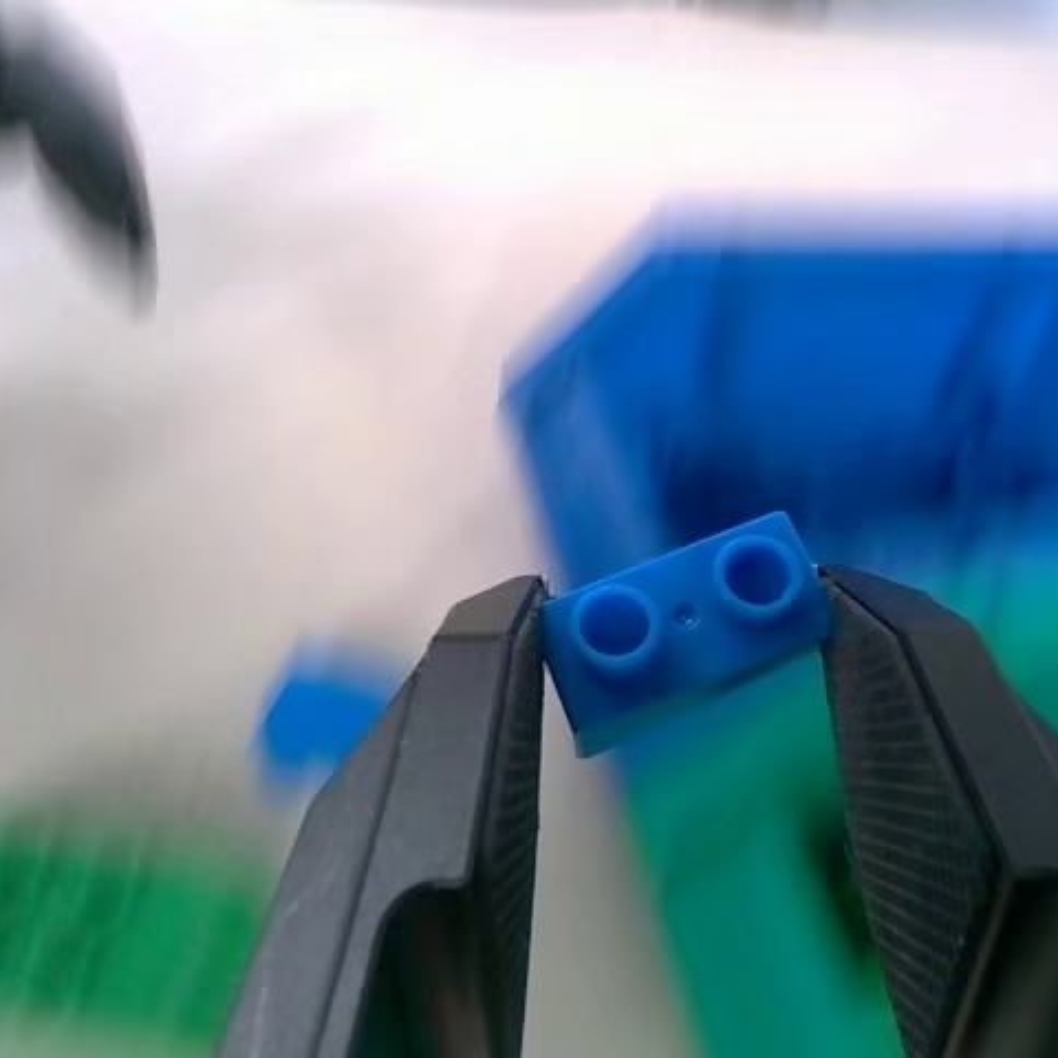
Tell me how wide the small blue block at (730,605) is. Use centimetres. 1.5 centimetres
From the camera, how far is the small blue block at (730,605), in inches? 3.7 inches
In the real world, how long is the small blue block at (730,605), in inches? 1.2 inches
